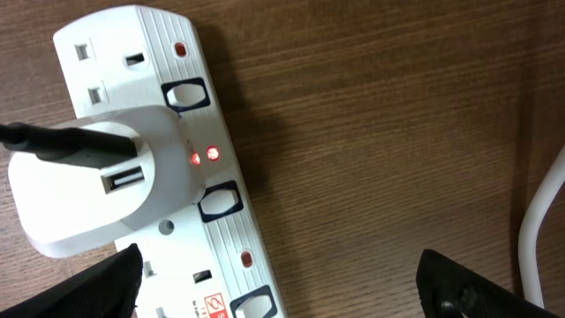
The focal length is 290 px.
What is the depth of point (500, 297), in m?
0.06
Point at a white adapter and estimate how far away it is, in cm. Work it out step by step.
Position in the image: (89, 189)
Edge pixels: (17, 211), (185, 141)
Span in pixels = sqrt((185 - 17)**2 + (211 - 141)**2) = 182 px
Actual span ~ 6.4 cm
Distance = focal length * actual span / span in pixels = 290 * 6.4 / 182 = 10.2 cm
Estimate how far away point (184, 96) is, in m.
0.14
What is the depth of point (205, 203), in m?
0.14
